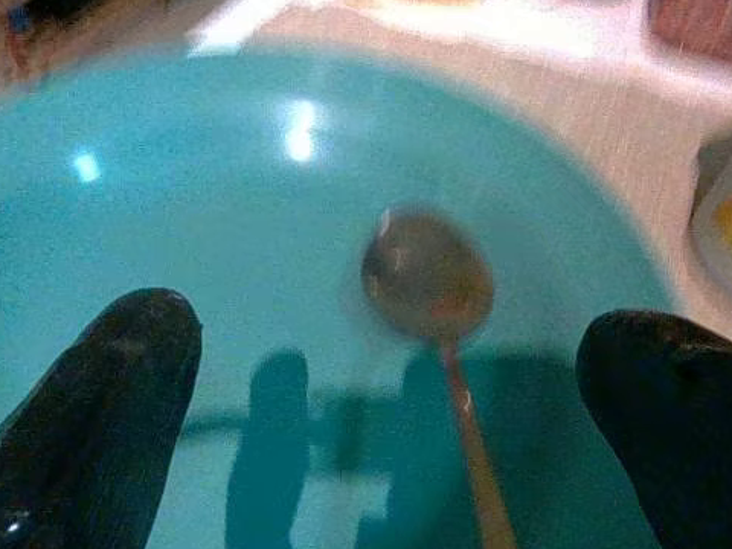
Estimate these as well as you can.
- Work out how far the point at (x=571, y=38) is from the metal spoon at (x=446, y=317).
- ~8.3 inches
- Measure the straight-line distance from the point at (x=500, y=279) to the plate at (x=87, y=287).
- 4.7 inches
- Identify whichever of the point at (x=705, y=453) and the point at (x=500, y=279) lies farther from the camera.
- That's the point at (x=500, y=279).
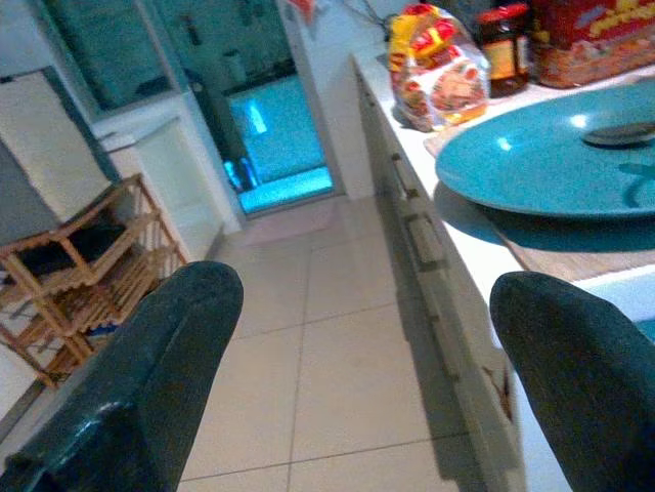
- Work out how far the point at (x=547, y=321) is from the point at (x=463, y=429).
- ~37.4 inches
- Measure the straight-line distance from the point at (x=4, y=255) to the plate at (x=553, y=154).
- 54.4 inches
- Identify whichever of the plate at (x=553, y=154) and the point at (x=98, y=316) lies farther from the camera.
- That's the point at (x=98, y=316).
